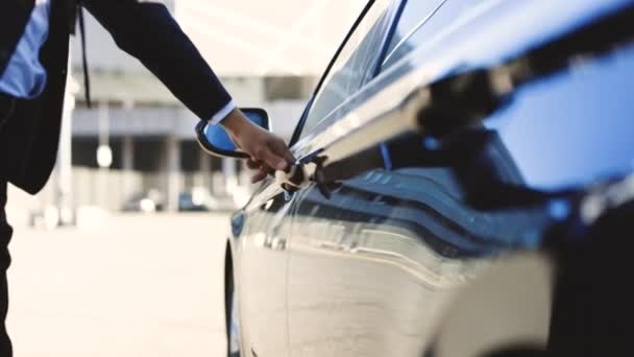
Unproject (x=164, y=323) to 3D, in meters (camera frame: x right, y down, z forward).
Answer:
(-1.22, 1.15, 6.55)

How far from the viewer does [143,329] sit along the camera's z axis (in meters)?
6.25

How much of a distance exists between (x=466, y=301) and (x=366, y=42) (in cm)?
138

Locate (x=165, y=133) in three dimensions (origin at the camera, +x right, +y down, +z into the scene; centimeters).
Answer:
(-1030, -308, 5566)

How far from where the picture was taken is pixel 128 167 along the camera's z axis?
2243 inches

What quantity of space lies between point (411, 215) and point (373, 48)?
0.94 meters

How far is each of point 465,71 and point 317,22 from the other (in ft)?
158

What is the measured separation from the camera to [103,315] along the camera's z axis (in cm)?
704

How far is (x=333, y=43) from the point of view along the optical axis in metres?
48.4

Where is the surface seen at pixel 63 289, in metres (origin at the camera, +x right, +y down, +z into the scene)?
(-2.82, 1.23, 9.12)

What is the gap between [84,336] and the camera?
596 cm

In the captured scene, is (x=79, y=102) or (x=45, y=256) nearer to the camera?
(x=45, y=256)

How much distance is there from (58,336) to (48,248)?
10952 mm

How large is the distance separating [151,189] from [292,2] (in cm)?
1777

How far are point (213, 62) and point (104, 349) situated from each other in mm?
48770

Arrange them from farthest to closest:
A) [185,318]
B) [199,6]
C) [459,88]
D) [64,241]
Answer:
[199,6]
[64,241]
[185,318]
[459,88]

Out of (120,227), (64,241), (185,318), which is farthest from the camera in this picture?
(120,227)

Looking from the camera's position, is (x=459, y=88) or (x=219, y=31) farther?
(x=219, y=31)

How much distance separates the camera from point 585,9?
816mm

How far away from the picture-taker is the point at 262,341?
99.0 inches

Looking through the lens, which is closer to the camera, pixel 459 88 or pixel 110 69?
pixel 459 88

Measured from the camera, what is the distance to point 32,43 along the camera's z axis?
4.97ft

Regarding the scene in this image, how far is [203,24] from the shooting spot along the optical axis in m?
50.5
